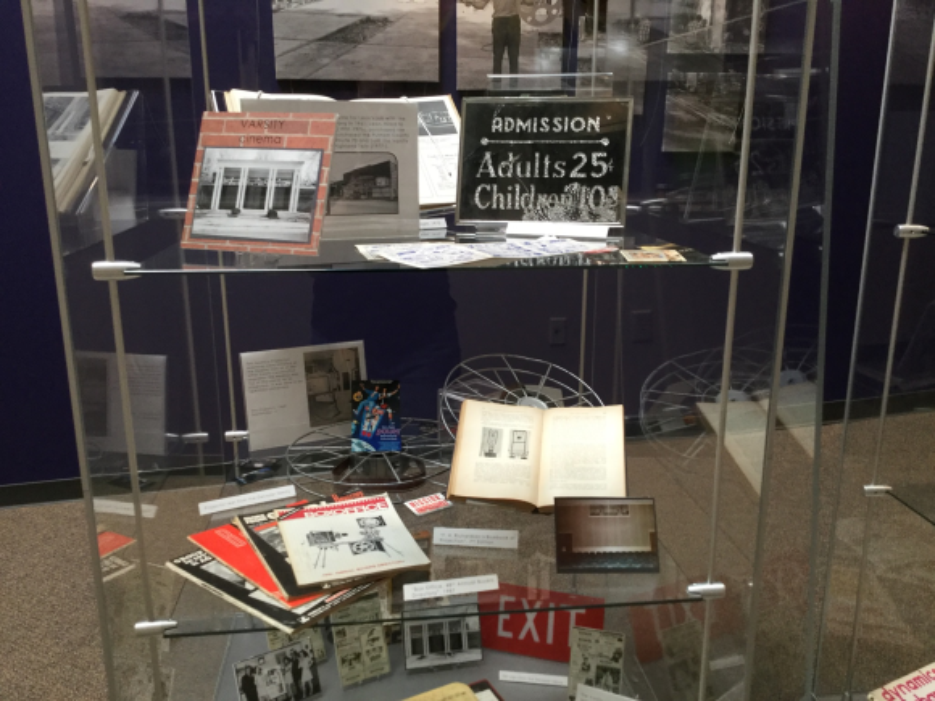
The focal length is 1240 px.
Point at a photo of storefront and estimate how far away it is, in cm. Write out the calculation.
Position in the image: (257, 194)
Edge pixels: (197, 202), (318, 184)
Size in pixels = √((318 − 197)² + (202 − 184)²) = 122 px
True size ≈ 20.4 cm
Depth = focal length × true size / size in pixels = 1240 × 20.4 / 122 = 207.3 cm
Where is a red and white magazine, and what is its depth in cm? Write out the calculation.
Position in the image: (349, 542)
Edge pixels: (284, 542), (415, 540)
Size in pixels = √((415 − 284)² + (542 − 540)²) = 131 px
True size ≈ 23.6 cm
Depth = focal length × true size / size in pixels = 1240 × 23.6 / 131 = 223.4 cm
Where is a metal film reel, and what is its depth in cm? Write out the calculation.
Position in the image: (369, 468)
Edge pixels: (287, 466), (450, 455)
Size in pixels = √((450 − 287)² + (466 − 455)²) = 163 px
True size ≈ 32.8 cm
Depth = focal length × true size / size in pixels = 1240 × 32.8 / 163 = 249.5 cm
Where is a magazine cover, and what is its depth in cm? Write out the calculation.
Position in the image: (257, 597)
Edge pixels: (166, 566), (331, 613)
Size in pixels = √((331 − 166)² + (613 − 566)²) = 172 px
True size ≈ 29.9 cm
Depth = focal length × true size / size in pixels = 1240 × 29.9 / 172 = 215.6 cm
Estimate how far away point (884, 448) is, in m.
2.703
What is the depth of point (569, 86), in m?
2.287
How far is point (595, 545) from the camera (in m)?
2.281
